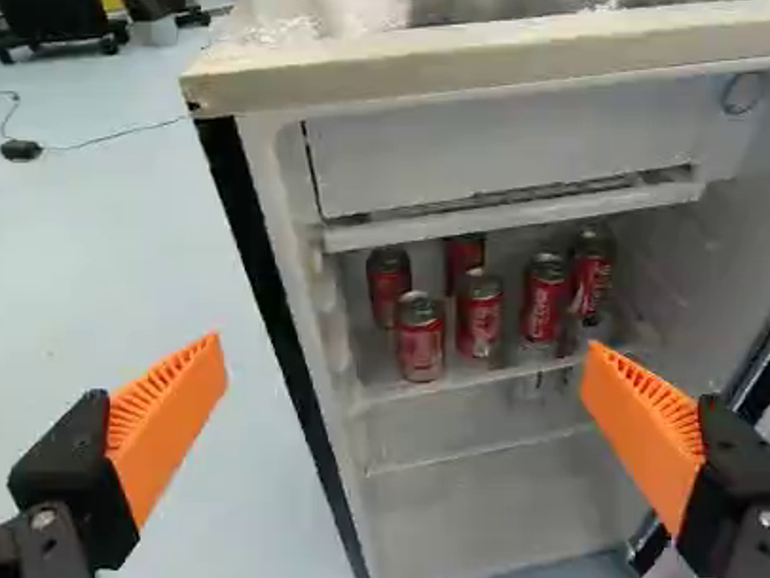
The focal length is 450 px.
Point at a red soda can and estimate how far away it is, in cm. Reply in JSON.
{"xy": [480, 290], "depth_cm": 52.0}
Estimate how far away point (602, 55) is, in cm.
23.7
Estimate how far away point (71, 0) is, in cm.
326.0
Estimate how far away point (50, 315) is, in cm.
121.2
